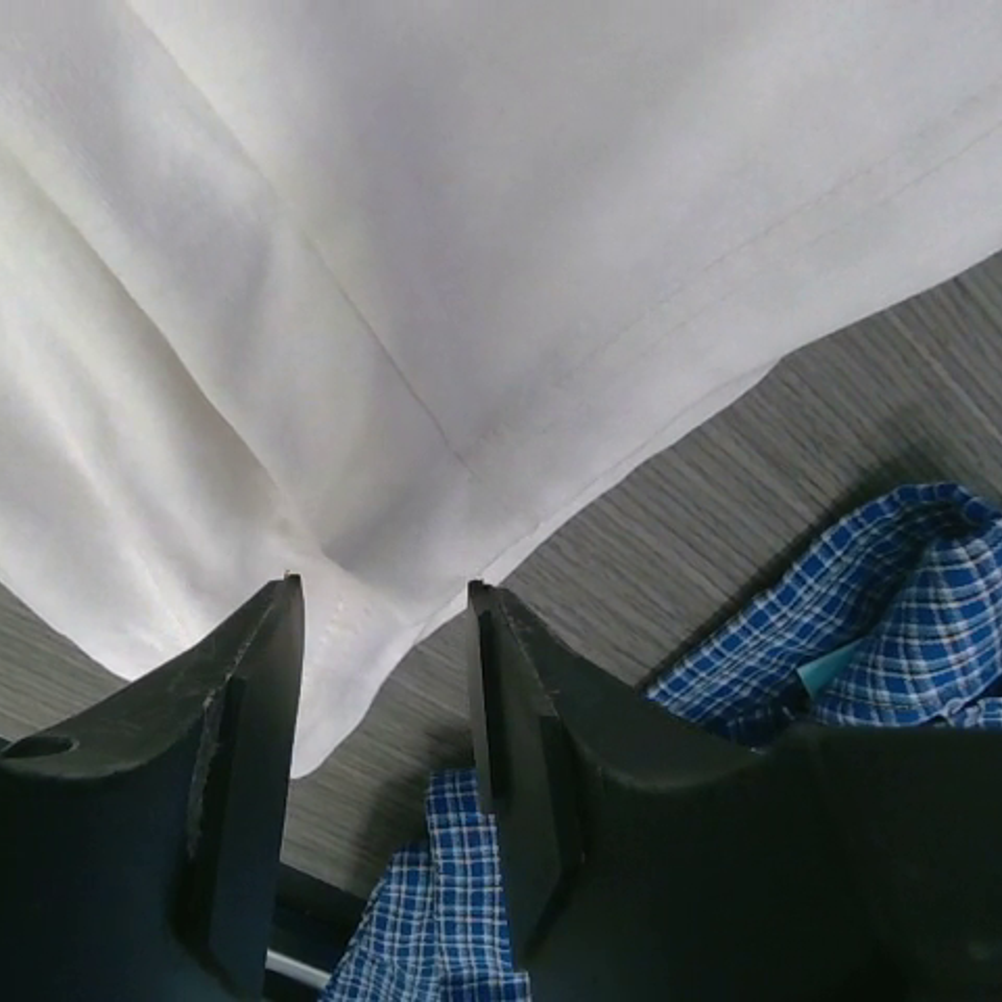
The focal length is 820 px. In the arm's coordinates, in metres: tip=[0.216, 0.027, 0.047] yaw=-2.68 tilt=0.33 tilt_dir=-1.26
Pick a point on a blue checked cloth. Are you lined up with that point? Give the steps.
Blue checked cloth: pixel (917, 585)
Where the gripper would land: (384, 517)
Gap right in the picture ≈ 0.107 m
Gap up in the picture ≈ -0.006 m
Picture right, in the arm's axes = (cos(yaw), sin(yaw)) = (cos(-2.68), sin(-2.68)) = (-0.895, -0.445)
Picture up, in the arm's axes = (-sin(yaw), cos(yaw)) = (0.445, -0.895)
Move = gap right * picture right + gap up * picture up = 0.107 * (-0.895, -0.445) + (-0.006) * (0.445, -0.895) = (-0.098, -0.042) m
Goal = tip + move = (0.216, 0.027) + (-0.098, -0.042) = (0.118, -0.015) m
Distance to move = sqrt((-0.098)^2 + (-0.042)^2) = 0.107 m
Lined up (within 0.02 m)? 0.107 >= 0.02, so no
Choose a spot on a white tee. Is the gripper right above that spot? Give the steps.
White tee: pixel (176, 303)
Where the gripper would land: (384, 517)
Gap right in the picture ≈ -0.037 m
Gap up in the picture ≈ 0.046 m
Picture right, in the arm's axes = (cos(yaw), sin(yaw)) = (cos(-2.68), sin(-2.68)) = (-0.895, -0.445)
Picture up, in the arm's axes = (-sin(yaw), cos(yaw)) = (0.445, -0.895)
Move = gap right * picture right + gap up * picture up = -0.037 * (-0.895, -0.445) + 0.046 * (0.445, -0.895) = (0.054, -0.025) m
Goal = tip + move = (0.216, 0.027) + (0.054, -0.025) = (0.270, 0.002) m
Distance to move = sqrt(0.054^2 + (-0.025)^2) = 0.060 m
Lined up (within 0.02 m)? 0.060 >= 0.02, so no
